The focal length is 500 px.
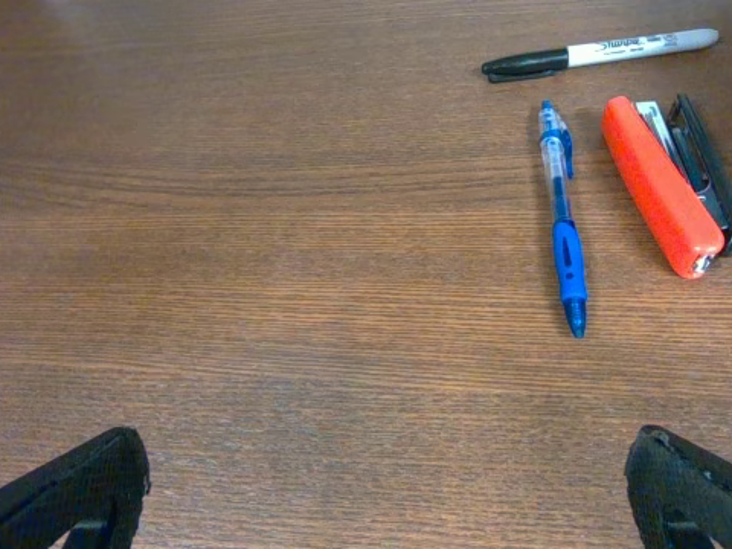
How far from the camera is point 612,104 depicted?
24.8 centimetres

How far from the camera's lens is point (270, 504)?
19.6 centimetres

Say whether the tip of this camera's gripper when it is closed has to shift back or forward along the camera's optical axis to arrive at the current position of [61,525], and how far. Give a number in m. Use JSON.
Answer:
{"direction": "back", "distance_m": 0.021}

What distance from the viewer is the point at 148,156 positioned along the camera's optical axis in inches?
12.88

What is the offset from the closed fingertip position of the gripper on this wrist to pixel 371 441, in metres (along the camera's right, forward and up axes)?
(-0.002, 0.106, -0.034)

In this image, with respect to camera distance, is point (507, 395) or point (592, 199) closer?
point (507, 395)

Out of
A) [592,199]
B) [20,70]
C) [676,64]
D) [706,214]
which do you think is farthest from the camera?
[20,70]

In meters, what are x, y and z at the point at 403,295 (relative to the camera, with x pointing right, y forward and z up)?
(0.018, 0.234, -0.010)

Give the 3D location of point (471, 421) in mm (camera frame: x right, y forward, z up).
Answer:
(43, 197, -59)

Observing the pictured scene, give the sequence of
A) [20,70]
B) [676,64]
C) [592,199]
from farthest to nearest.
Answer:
[20,70]
[676,64]
[592,199]

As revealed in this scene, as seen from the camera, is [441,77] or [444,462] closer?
[444,462]

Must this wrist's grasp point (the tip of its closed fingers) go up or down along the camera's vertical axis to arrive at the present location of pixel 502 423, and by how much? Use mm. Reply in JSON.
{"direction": "down", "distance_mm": 25}

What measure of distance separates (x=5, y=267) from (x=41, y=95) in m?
0.170

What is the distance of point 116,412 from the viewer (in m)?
0.231

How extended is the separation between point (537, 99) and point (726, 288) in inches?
5.83

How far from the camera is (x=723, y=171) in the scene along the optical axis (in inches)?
8.48

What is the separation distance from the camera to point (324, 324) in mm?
235

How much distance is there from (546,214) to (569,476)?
12.4 cm

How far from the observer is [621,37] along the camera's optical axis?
303 mm

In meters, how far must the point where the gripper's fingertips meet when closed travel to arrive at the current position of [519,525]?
0.109

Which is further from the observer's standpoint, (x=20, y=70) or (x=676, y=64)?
(x=20, y=70)

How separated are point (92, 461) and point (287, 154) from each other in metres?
0.244

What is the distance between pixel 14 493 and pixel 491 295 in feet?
0.620

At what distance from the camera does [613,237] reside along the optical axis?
0.228 metres

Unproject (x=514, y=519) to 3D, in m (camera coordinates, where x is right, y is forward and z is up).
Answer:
(0.054, 0.175, -0.089)

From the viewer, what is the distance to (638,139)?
230 mm

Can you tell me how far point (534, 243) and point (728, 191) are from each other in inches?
3.38
